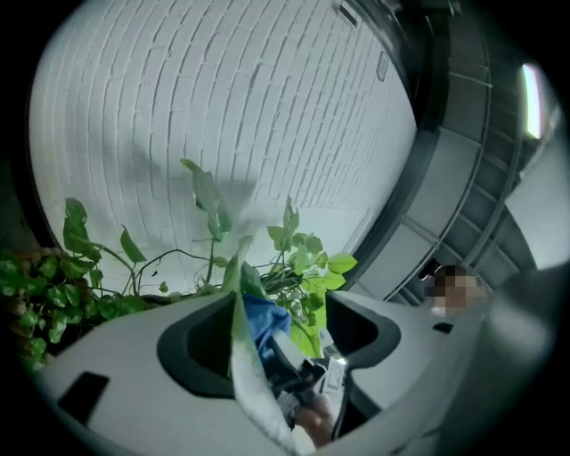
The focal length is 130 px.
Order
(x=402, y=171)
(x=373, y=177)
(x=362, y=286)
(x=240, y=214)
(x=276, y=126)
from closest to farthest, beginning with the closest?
(x=276, y=126) < (x=240, y=214) < (x=373, y=177) < (x=402, y=171) < (x=362, y=286)

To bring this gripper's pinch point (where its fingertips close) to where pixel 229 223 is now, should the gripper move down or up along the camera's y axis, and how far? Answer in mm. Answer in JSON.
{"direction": "up", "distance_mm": 60}

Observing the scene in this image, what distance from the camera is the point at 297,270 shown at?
51.4 centimetres

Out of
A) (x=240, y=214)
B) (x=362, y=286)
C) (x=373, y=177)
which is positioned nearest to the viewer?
(x=240, y=214)

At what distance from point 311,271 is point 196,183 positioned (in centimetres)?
72.8

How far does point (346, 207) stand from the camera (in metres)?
1.23

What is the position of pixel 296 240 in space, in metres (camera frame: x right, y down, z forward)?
(0.065, 0.073, 0.663)

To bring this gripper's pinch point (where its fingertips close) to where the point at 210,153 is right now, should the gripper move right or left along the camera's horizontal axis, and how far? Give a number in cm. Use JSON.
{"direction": "left", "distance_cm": 29.6}

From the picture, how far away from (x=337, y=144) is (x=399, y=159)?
4.520 feet

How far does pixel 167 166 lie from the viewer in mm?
401

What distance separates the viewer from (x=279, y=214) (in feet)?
2.74

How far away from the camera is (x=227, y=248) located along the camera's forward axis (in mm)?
773

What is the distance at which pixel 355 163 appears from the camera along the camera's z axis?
0.93 metres

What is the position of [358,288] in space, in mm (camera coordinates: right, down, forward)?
(1340, 1103, 2085)

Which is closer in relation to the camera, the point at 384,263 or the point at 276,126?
the point at 276,126

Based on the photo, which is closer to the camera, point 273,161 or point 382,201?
point 273,161

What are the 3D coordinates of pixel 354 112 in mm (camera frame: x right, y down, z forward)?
(461, -730, 649)

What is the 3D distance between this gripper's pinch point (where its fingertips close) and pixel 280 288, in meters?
0.54

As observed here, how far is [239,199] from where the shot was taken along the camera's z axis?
64.3 cm

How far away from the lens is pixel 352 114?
65.1 cm

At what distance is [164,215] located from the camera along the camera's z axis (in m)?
0.49

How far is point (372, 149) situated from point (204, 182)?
1.29 metres

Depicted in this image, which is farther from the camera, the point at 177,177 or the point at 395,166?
the point at 395,166

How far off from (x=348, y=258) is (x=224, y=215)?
0.60 meters

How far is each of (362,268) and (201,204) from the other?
111.21 inches

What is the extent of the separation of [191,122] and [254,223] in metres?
0.58

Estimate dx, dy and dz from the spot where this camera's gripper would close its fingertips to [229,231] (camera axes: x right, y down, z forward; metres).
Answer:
(-0.173, -0.038, 0.287)
